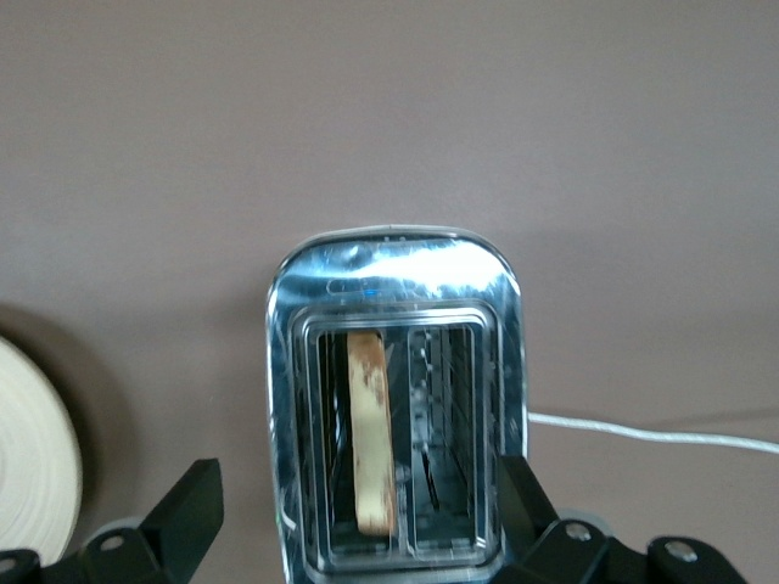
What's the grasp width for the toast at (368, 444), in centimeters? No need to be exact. 2 cm
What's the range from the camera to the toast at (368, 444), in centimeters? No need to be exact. 27 cm
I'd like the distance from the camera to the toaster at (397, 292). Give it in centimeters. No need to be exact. 27 cm
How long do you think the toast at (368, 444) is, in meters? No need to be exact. 0.12 m
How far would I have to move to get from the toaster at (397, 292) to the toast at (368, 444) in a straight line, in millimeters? 90 mm
